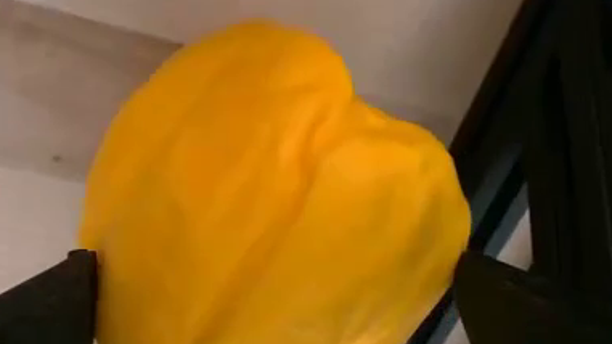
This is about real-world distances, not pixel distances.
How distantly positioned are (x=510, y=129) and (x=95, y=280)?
0.117 metres

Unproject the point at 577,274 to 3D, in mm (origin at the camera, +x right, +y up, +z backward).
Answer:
(60, -23, -123)

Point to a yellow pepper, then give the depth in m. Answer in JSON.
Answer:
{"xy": [272, 217], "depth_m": 0.091}

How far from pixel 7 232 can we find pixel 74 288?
0.248 ft

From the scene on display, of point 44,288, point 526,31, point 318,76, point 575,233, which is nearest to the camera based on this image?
point 44,288

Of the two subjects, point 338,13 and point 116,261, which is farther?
point 338,13

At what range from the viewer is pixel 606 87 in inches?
4.93

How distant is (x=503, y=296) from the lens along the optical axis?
95mm

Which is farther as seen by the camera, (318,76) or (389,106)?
(389,106)

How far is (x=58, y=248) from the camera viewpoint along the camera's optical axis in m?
0.150

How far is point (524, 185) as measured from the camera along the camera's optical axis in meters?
0.162

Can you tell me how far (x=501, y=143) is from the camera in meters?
0.156

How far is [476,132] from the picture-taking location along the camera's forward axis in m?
0.161

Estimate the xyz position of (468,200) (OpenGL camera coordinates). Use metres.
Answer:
(0.048, -0.008, -0.163)

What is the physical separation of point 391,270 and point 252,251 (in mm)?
28

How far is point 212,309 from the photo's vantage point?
9.0 cm

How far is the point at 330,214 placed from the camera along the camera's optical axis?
0.309 ft
